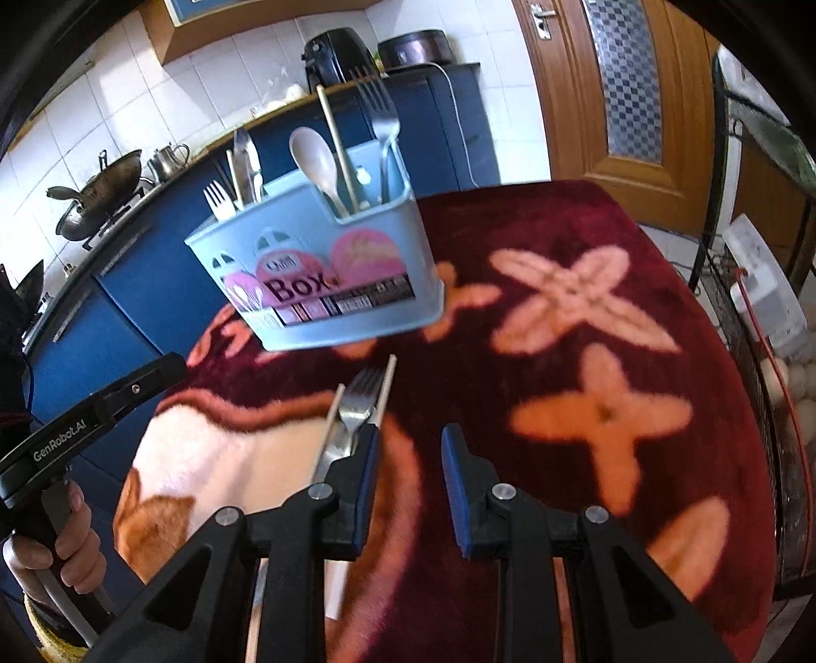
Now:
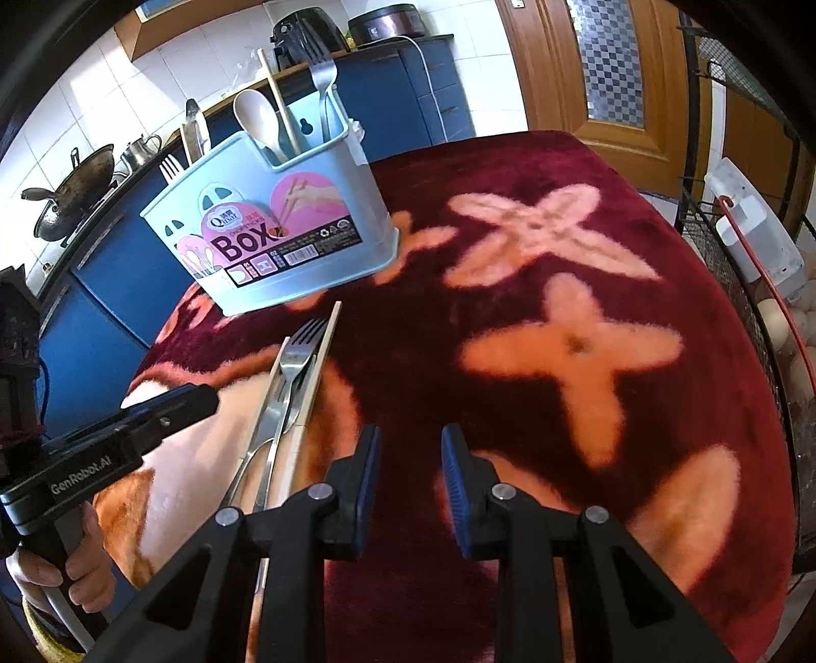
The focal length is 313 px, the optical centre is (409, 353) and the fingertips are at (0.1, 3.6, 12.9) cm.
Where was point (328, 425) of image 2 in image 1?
[390, 475]
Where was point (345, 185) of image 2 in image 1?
[404, 244]
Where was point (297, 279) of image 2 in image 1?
[347, 325]
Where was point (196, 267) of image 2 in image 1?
[242, 302]
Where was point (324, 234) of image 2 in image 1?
[379, 288]
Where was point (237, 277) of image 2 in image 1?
[285, 317]
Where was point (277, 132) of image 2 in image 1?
[334, 178]
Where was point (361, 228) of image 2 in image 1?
[416, 285]
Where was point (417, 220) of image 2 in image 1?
[461, 274]
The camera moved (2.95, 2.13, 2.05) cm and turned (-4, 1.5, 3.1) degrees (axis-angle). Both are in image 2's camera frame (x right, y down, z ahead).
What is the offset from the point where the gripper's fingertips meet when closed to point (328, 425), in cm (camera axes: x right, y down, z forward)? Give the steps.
In image 1: (390, 475)
Lens distortion: small
Without the rotation = (390, 475) rotated by (4, -1.5, -3.1) degrees = (388, 452)
Shift in x = 388 - 328 = 60 px
Pixels from centre = 388 - 409 = -21 px
Depth = (focal length * move right - pixels from centre * move ahead) / shift = (313 * 2.95 - (-21) * 2.05) / 60 = (923.35 - (-43.05)) / 60 = 966.4 / 60 = 16.1 cm
Right of the camera: about -4.4 cm
Down from the camera: about 3.8 cm
From the fingertips = (right, down, depth) - fingertips = (-4.4, 3.8, 16.1) - (0.1, 3.6, 12.9) = (-4.5, 0.2, 3.2) cm
Would closing now pinch that exact spot? no
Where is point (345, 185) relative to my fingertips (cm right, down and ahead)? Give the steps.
In image 1: (404, 244)
Lens distortion: too large to triangulate
Estimated depth: about 17.9 cm
Right of the camera: about -4.2 cm
Down from the camera: about -10.9 cm
From the fingertips = (right, down, depth) - fingertips = (-4.2, -10.9, 17.9) - (0.1, 3.6, 12.9) = (-4.3, -14.5, 5.0) cm
Would closing now pinch that exact spot? no
